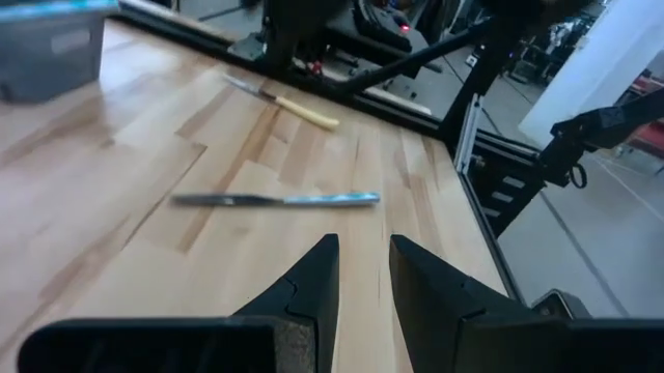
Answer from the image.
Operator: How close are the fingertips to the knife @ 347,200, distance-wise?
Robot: ~28.1 cm
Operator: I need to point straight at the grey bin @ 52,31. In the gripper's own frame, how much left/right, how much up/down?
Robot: left 29.4 cm and up 9.1 cm
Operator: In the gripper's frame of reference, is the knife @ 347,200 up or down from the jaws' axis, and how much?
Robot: down 8.9 cm
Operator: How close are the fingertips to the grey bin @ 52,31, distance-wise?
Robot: ~41.0 cm
